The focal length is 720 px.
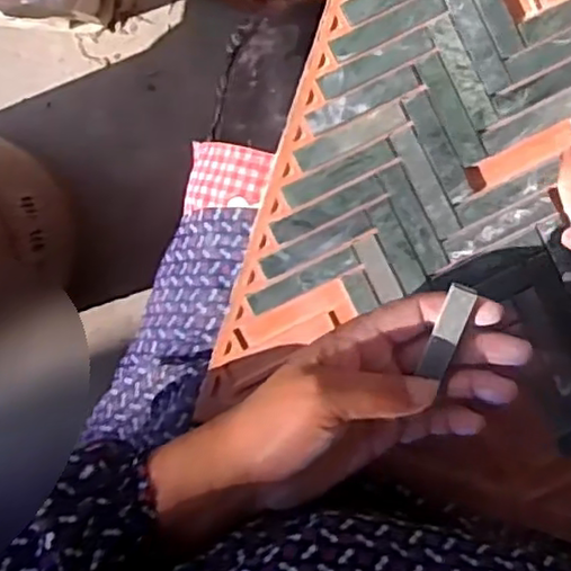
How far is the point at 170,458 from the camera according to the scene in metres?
0.359

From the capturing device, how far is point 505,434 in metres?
0.400

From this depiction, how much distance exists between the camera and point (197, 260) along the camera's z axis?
47.8 cm

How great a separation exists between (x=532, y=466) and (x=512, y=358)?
87 mm

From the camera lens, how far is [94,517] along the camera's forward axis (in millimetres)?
356

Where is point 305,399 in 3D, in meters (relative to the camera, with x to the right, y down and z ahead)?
(0.010, 0.049, 0.328)

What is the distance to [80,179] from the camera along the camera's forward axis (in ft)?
3.025

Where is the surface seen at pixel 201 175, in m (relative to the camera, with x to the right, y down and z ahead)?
(-0.055, -0.074, 0.492)

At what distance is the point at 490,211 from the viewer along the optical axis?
1.248ft

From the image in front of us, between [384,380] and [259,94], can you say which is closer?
[384,380]

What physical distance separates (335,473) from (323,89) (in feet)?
0.649

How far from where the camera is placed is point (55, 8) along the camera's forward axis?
2.476 feet

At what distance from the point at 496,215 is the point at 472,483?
0.147 metres

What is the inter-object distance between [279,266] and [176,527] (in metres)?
0.136

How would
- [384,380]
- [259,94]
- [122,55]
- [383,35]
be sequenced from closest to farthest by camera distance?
[384,380] < [383,35] < [259,94] < [122,55]

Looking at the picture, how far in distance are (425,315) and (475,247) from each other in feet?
0.195

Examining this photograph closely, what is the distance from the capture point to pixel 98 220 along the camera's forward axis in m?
0.932

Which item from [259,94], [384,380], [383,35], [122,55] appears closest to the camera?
[384,380]

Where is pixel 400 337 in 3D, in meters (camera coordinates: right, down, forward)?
(0.057, 0.025, 0.356)

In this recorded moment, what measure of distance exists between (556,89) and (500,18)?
49 millimetres

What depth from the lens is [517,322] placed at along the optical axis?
1.280ft

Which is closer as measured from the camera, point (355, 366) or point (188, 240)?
point (355, 366)

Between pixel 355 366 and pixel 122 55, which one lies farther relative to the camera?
pixel 122 55
